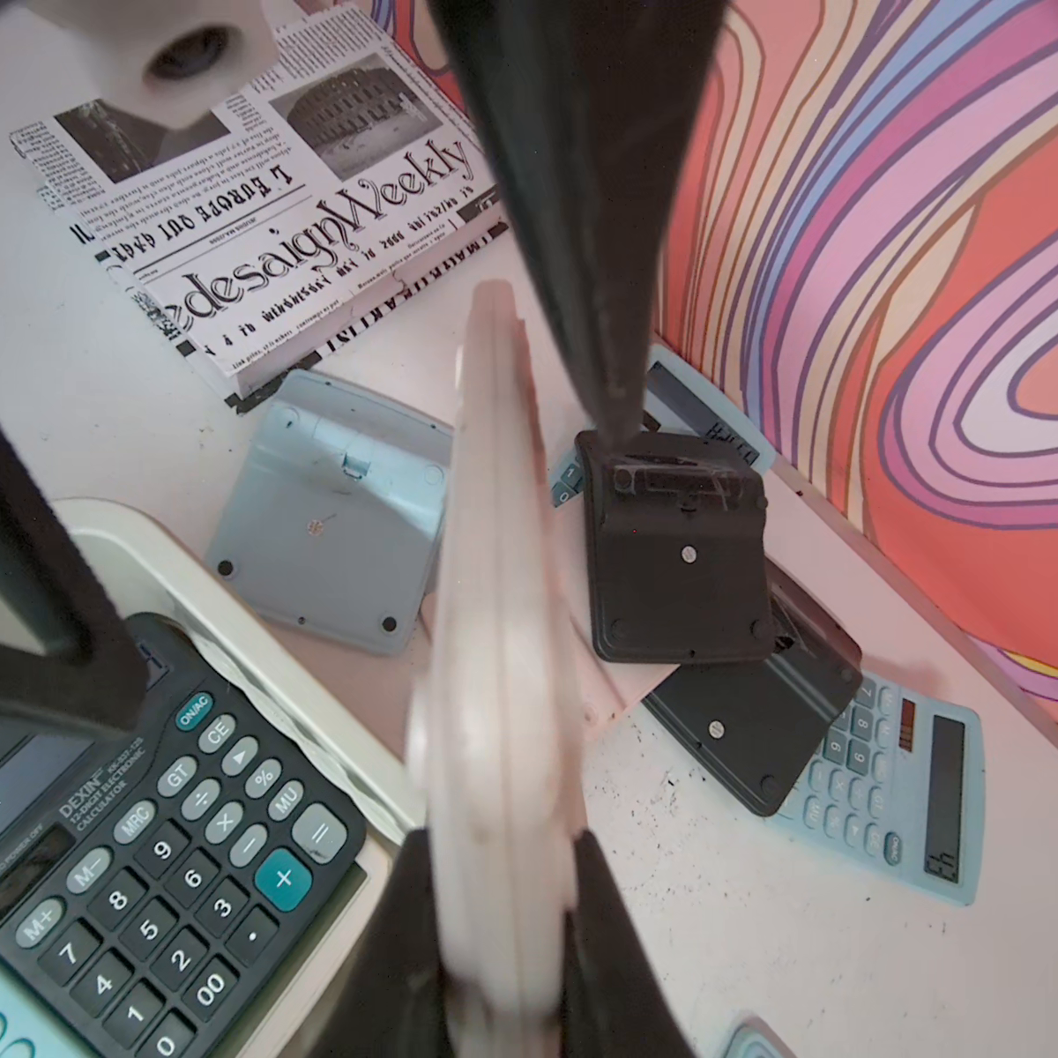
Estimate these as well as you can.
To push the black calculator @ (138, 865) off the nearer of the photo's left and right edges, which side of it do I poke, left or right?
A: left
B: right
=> B
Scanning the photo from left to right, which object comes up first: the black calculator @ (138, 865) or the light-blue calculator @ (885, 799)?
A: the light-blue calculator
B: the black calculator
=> B
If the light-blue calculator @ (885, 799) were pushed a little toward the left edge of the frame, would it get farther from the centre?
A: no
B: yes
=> A
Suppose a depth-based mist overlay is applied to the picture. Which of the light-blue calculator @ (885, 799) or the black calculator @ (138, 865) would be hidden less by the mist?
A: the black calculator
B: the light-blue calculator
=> A
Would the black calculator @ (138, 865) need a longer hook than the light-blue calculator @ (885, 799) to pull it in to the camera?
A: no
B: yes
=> A
